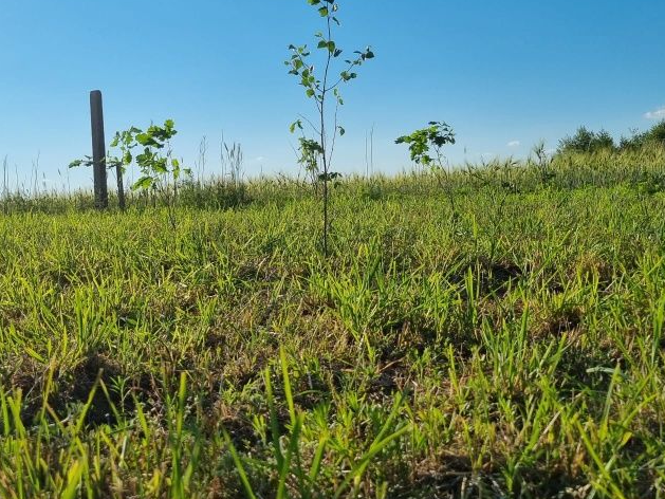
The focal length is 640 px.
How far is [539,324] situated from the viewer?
7.79ft

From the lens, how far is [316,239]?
3779mm

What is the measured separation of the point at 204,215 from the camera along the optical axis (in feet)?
17.9

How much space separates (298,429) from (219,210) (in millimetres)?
5260

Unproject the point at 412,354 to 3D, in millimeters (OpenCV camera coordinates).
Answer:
(266, 351, 2196)

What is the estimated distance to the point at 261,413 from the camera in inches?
71.0

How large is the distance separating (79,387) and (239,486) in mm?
855

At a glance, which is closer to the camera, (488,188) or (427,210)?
(427,210)

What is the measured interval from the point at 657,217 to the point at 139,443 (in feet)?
12.8

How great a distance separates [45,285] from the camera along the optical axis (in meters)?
3.02

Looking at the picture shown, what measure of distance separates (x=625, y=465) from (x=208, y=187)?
792 centimetres

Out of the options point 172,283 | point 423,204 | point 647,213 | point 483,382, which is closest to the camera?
point 483,382

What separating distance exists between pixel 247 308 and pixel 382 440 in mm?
1332

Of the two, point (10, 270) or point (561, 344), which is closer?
point (561, 344)

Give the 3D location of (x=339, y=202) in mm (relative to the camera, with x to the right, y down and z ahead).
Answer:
(67, -468, 6340)

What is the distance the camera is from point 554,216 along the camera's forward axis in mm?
4441

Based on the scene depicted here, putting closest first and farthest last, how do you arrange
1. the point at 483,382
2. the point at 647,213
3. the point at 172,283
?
the point at 483,382, the point at 172,283, the point at 647,213

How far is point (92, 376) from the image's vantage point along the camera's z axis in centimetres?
207

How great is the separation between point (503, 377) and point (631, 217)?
2991mm

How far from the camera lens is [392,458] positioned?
147 centimetres

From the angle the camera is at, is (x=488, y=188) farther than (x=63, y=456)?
Yes

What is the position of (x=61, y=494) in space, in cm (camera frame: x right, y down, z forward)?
(-55, 49, 130)

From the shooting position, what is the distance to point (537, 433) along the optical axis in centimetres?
153
